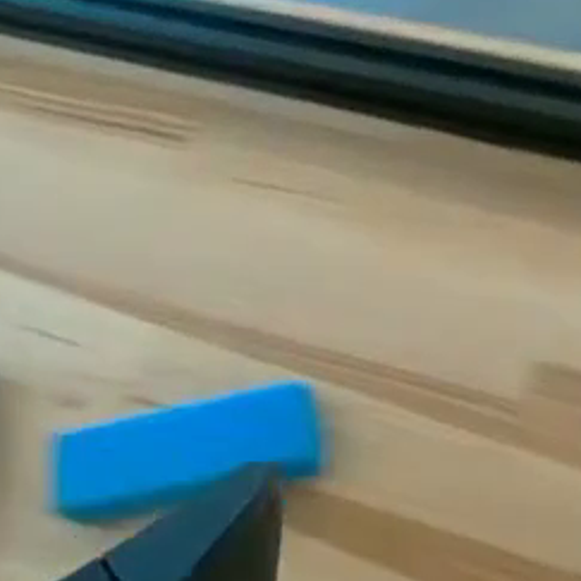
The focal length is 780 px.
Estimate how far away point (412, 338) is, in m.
0.24
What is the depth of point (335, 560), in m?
0.21
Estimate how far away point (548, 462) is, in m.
0.22
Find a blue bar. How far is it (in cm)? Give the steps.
Location: (187, 450)
Edge pixels: (53, 480), (322, 424)
Size in the image = √((322 − 53)² + (480 − 424)²) = 275 px
True size ≈ 7.9 cm
Distance = focal length × true size / size in the image = 780 × 7.9 / 275 = 22.4 cm
